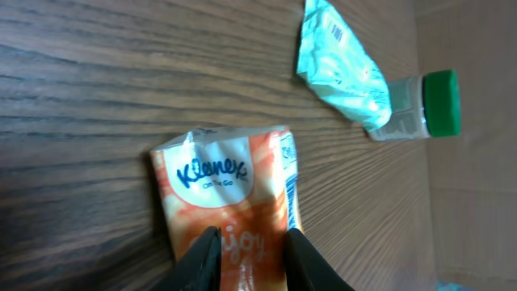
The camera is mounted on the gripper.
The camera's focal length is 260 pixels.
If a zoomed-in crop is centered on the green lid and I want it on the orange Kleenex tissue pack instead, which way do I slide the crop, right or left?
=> Left.
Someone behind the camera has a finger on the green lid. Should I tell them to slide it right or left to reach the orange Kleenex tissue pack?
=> Left.
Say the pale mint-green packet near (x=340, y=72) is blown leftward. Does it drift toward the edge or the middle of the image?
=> The middle.
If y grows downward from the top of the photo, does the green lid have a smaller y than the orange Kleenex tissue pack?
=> Yes.
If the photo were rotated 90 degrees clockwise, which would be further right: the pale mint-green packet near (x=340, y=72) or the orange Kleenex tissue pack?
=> The pale mint-green packet.
